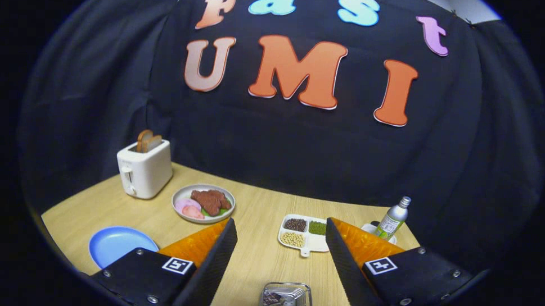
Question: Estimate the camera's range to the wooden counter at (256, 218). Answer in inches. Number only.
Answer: 20.3

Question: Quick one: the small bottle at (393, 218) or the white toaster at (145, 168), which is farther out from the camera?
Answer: white toaster

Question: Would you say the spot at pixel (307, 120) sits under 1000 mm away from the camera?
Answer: yes

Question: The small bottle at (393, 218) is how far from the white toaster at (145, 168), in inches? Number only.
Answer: 26.7

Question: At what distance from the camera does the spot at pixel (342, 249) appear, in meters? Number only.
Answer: 0.095

